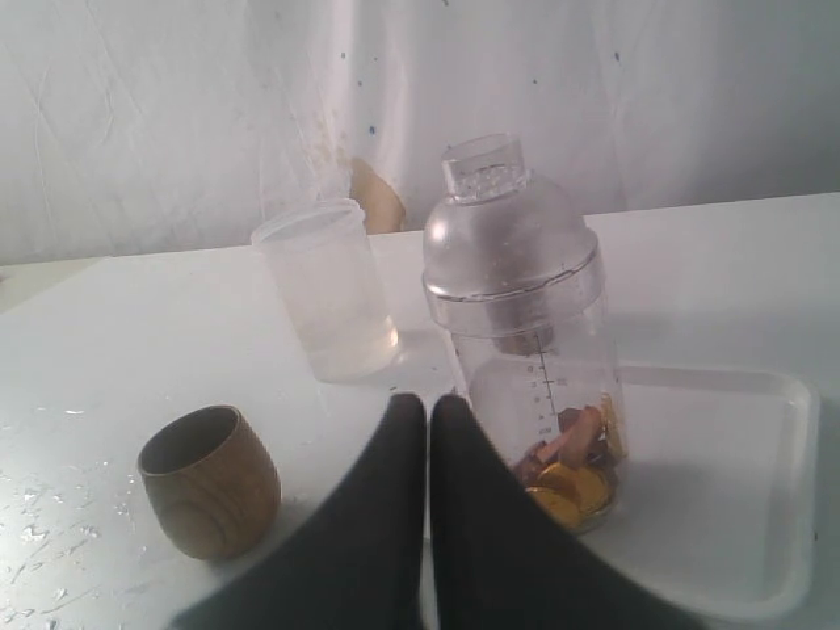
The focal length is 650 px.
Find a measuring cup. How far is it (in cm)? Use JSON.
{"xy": [525, 341], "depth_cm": 29.9}
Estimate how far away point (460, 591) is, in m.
0.064
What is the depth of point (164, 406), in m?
0.641
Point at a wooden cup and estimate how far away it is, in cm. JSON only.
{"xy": [211, 479], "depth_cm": 38.3}
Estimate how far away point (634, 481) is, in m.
0.370
